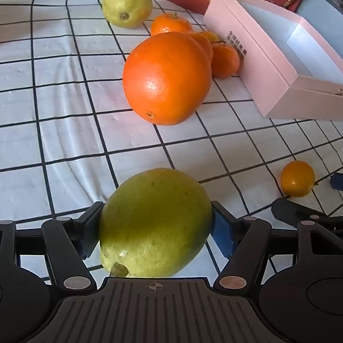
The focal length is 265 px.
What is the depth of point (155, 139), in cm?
21.2
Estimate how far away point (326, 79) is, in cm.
36.0
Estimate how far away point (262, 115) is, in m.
0.27
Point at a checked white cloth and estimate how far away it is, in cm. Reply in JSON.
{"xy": [13, 121], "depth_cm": 18.3}
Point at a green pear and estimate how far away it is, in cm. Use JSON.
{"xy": [154, 224], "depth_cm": 10.9}
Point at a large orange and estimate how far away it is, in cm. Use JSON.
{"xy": [167, 78], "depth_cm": 17.8}
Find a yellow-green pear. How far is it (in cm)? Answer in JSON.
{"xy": [127, 3], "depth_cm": 25.6}
